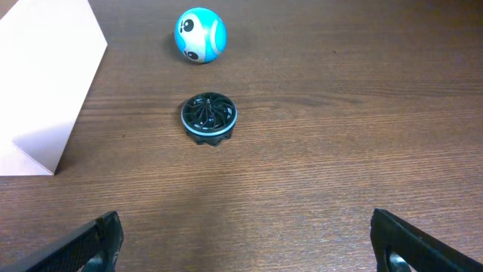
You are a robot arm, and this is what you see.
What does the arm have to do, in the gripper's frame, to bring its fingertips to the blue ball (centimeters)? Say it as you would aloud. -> four centimetres left; seven centimetres up; twenty-one centimetres forward
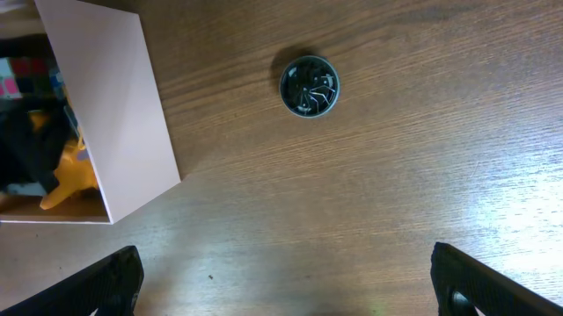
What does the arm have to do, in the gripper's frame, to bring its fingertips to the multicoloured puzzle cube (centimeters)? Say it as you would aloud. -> twenty-seven centimetres left; three centimetres up; twenty-four centimetres forward
